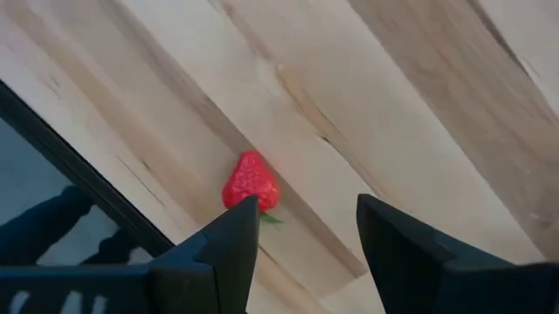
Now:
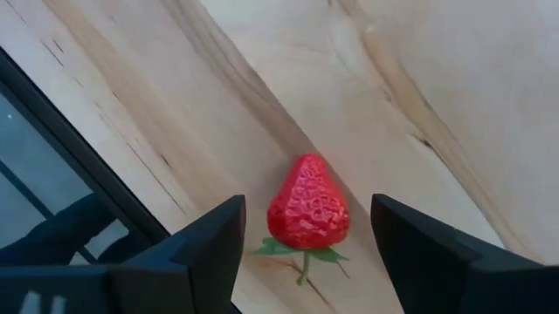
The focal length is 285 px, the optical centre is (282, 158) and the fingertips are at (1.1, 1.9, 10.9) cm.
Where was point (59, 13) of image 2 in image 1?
[57, 59]
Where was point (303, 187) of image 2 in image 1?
[244, 173]
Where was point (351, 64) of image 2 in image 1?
[271, 89]
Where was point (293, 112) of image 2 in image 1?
[236, 124]
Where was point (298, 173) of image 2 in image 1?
[241, 164]
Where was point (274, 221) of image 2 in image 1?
[224, 194]
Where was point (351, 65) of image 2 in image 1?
[271, 91]
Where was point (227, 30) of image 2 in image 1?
[185, 68]
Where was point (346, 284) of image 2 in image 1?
[282, 241]
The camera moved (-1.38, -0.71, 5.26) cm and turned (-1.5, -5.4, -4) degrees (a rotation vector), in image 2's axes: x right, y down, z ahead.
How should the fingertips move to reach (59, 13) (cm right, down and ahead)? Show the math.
Match in image 1: (57, 59)
Lens distortion: small
Corrected for the turn = (57, 59) rotated by (1.5, 5.4, 4) degrees = (103, 44)
Parallax in x = 103 - 59 = 44 px
Pixels from centre = 103 - 282 = -179 px
Depth = (focal length * move right - pixels from centre * move ahead) / parallax = (285 * (-1.38) - (-179) * 5.26) / 44 = (-393.3 - (-941.54)) / 44 = 548.24 / 44 = 12.5 cm
Right of the camera = (x - centre x) * depth / focal length = (59 - 282) * 12.5 / 285 = -9.8 cm
Down from the camera = (y - centre y) * depth / focal length = (13 - 158) * 12.5 / 285 = -6.4 cm
From the fingertips = (right, down, depth) - fingertips = (-9.8, -6.4, 12.5) - (1.1, 1.9, 10.9) = (-10.9, -8.3, 1.6) cm
Would the fingertips close on that exact spot? no
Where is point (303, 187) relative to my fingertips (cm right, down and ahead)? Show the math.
Match in image 1: (244, 173)
Lens distortion: small
Corrected for the turn = (244, 173) rotated by (1.5, 5.4, 4) degrees = (270, 164)
Parallax in x = 270 - 303 = -33 px
Pixels from centre = 270 - 282 = -12 px
Depth = (focal length * move right - pixels from centre * move ahead) / parallax = (285 * (-1.38) - (-12) * 5.26) / (-33) = (-393.3 - (-63.12)) / (-33) = -330.18 / (-33) = 10.0 cm
Right of the camera = (x - centre x) * depth / focal length = (303 - 282) * 10.0 / 285 = 0.7 cm
Down from the camera = (y - centre y) * depth / focal length = (187 - 158) * 10.0 / 285 = 1.0 cm
From the fingertips = (right, down, depth) - fingertips = (0.7, 1.0, 10.0) - (1.1, 1.9, 10.9) = (-0.4, -0.9, -0.9) cm
Would the fingertips close on that exact spot? maybe
